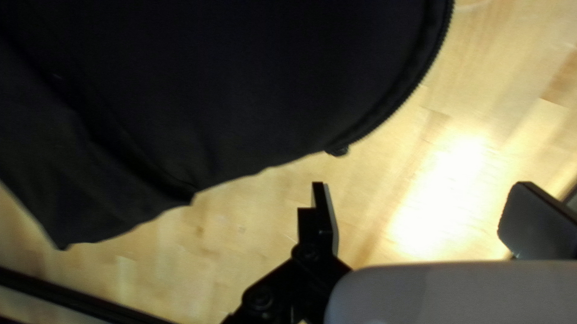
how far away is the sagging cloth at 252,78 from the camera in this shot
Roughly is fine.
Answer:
Its depth is about 166 millimetres.
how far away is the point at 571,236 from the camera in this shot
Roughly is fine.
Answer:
Its depth is about 114 millimetres.
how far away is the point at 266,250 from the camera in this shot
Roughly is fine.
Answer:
Its depth is about 393 millimetres.
